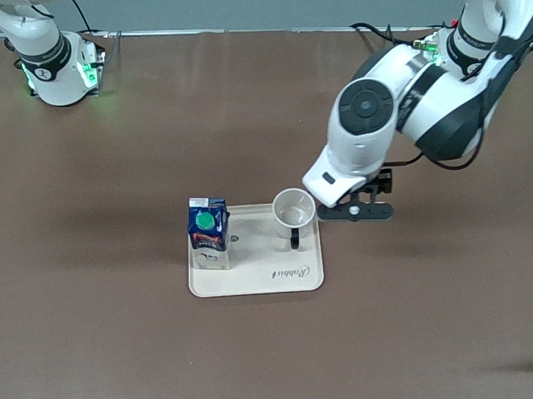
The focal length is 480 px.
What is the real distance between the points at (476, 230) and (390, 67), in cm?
66.3
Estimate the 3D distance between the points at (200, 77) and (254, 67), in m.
0.149
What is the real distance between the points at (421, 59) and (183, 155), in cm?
72.5
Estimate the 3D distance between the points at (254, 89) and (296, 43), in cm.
18.9
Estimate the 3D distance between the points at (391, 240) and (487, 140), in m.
0.382
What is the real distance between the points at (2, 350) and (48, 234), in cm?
28.2
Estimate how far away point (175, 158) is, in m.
1.222
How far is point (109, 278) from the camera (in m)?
1.116
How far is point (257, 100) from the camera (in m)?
1.265
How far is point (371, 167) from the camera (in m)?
0.684
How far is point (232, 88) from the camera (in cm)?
128.7
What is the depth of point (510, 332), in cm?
105.1
